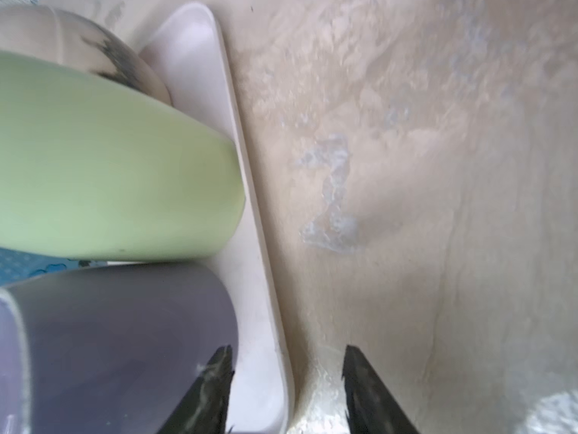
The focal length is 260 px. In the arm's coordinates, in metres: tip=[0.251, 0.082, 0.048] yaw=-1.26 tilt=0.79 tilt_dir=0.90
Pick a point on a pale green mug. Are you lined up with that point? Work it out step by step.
Pale green mug: pixel (72, 169)
Going straight down, the gripper lands at: (328, 340)
Gap right in the image ~ -0.054 m
Gap up in the image ~ 0.064 m
Image right, in the arm's axes = (cos(yaw), sin(yaw)) = (cos(-1.26), sin(-1.26)) = (0.306, -0.952)
Image up, in the arm's axes = (-sin(yaw), cos(yaw)) = (0.952, 0.306)
Move = gap right * image right + gap up * image up = -0.054 * (0.306, -0.952) + 0.064 * (0.952, 0.306) = (0.044, 0.071) m
Goal = tip + move = (0.251, 0.082) + (0.044, 0.071) = (0.295, 0.153) m
Length of the move = sqrt(0.044**2 + 0.071**2) = 0.084 m
Lined up (within 0.02 m)? 0.084 >= 0.02, so no
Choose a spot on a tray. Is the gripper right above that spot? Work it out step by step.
Tray: pixel (183, 52)
Going straight down, the gripper lands at: (328, 340)
Gap right in the image ~ -0.111 m
Gap up in the image ~ 0.189 m
Image right, in the arm's axes = (cos(yaw), sin(yaw)) = (cos(-1.26), sin(-1.26)) = (0.306, -0.952)
Image up, in the arm's axes = (-sin(yaw), cos(yaw)) = (0.952, 0.306)
Move = gap right * image right + gap up * image up = -0.111 * (0.306, -0.952) + 0.189 * (0.952, 0.306) = (0.146, 0.164) m
Goal = tip + move = (0.251, 0.082) + (0.146, 0.164) = (0.397, 0.246) m
Length of the move = sqrt(0.146**2 + 0.164**2) = 0.220 m
Lined up (within 0.02 m)? 0.220 >= 0.02, so no
